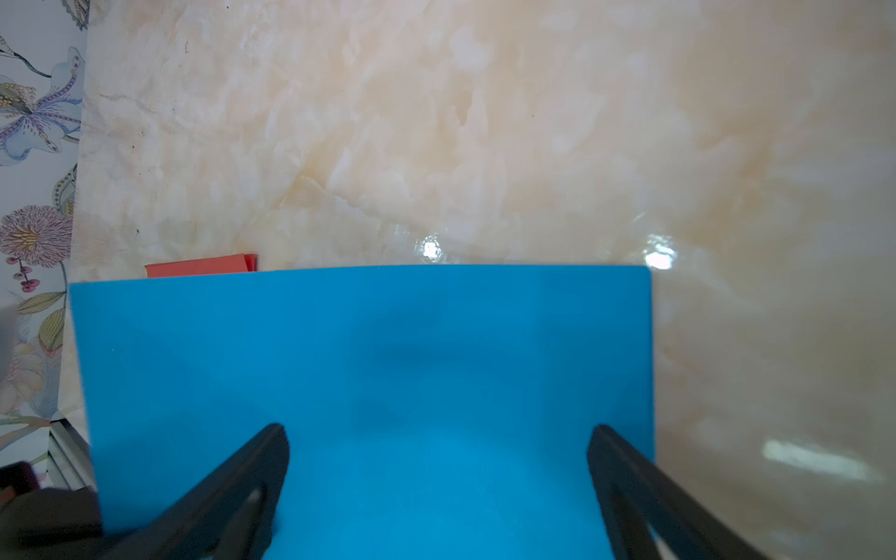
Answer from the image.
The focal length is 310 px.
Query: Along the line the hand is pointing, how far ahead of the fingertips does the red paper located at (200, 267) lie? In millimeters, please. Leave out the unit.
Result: 166
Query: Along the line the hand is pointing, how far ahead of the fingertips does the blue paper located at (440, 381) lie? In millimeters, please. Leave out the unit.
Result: 33
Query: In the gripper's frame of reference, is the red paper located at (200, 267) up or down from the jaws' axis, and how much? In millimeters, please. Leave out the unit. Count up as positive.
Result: -23
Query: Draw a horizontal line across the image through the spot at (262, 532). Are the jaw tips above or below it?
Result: above
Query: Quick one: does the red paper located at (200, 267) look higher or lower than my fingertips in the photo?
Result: higher
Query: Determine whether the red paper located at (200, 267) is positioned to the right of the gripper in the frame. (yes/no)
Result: no
